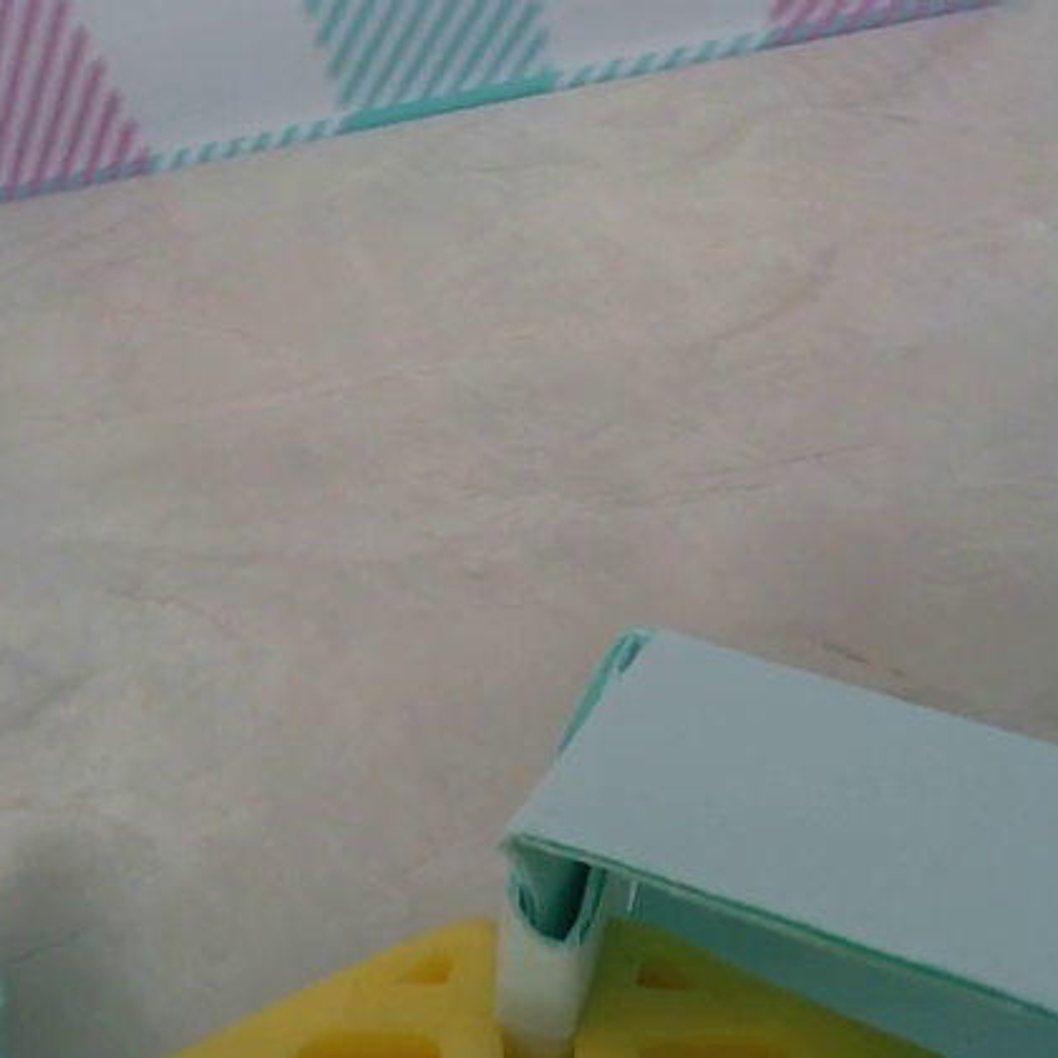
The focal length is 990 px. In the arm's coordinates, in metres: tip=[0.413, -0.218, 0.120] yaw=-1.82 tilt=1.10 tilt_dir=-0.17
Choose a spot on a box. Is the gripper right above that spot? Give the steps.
Box: at (950, 819)
Where the gripper would land: (538, 982)
Gap right in the image ≈ 0.033 m
Gap up in the image ≈ 0.001 m
Image right, in the arm's axes = (cos(yaw), sin(yaw)) = (cos(-1.82), sin(-1.82)) = (-0.247, -0.969)
Image up, in the arm's axes = (-sin(yaw), cos(yaw)) = (0.969, -0.247)
Move = gap right × image right + gap up × image up = 0.033 × (-0.247, -0.969) + 0.001 × (0.969, -0.247) = (-0.007, -0.032) m
Target = tip + move = (0.413, -0.218) + (-0.007, -0.032) = (0.406, -0.250) m
Distance to move = √((-0.007)² + (-0.032)²) = 0.033 m
Lined up (within 0.02 m)? 0.033 ≥ 0.02, so no
